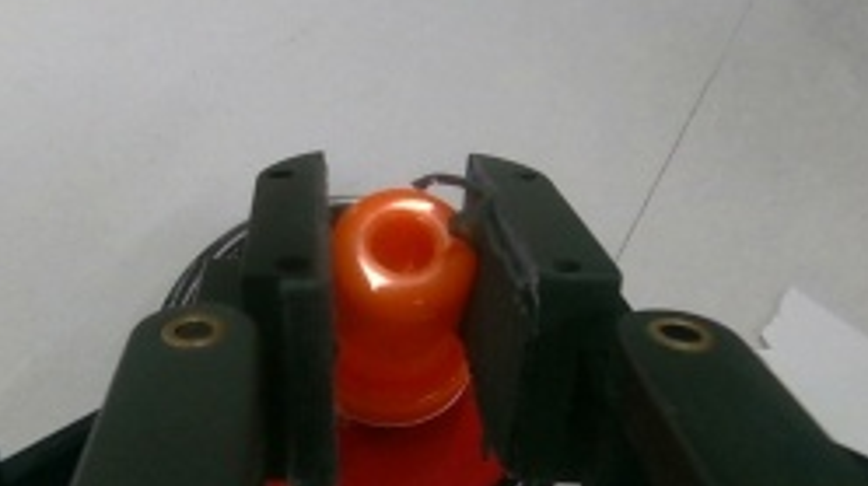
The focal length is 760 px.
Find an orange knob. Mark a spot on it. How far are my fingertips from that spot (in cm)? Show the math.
Where the fingertips would meet: at (376, 261), depth ≈ 10.8 cm
Orange knob: at (400, 263), depth ≈ 10.1 cm
Forward = object depth − fingertip depth = 10.1 − 10.8 = -0.7 cm
Right of the fingertips ≈ 0.3 cm
Down from the fingertips ≈ 0.1 cm
Total distance = √(forward² + right² + down²) = √((-0.7)² + 0.3² + 0.1²) = 0.8 cm
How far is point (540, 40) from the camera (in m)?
0.183
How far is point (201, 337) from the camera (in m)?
0.074
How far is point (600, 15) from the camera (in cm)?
19.0
